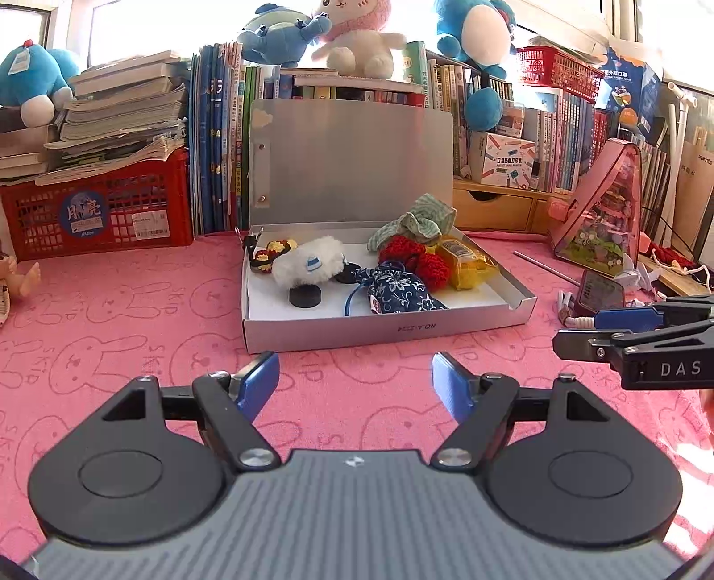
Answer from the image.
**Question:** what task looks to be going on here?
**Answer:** probably sorting or packing small items in a box

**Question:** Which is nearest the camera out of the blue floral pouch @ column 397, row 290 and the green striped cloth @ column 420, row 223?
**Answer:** blue floral pouch

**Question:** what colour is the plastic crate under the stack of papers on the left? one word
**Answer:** Red

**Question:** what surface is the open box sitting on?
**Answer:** a pink cloth with a rabbit pattern

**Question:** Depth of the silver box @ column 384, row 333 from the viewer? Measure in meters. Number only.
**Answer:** 0.288

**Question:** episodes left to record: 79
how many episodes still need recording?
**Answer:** 79 episodes

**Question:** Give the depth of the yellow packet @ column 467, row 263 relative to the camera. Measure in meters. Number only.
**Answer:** 0.365

